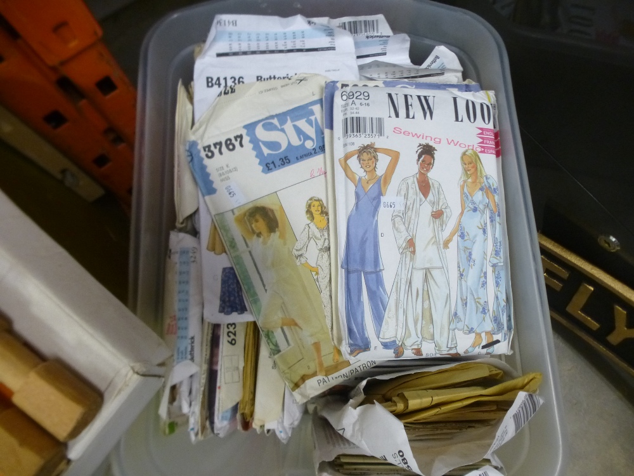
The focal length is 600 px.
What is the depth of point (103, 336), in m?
0.571
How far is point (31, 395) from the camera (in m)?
0.532
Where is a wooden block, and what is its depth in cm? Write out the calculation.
Pixel: (58, 400)
Edge pixels: (24, 381), (92, 419)
Size in pixels = √((92 − 24)² + (419 − 381)²) = 78 px
Real size ≈ 7.0 cm
Depth = focal length × real size ÷ size in pixels = 600 × 7.0 ÷ 78 = 53.8 cm
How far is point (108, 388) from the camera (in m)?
0.567
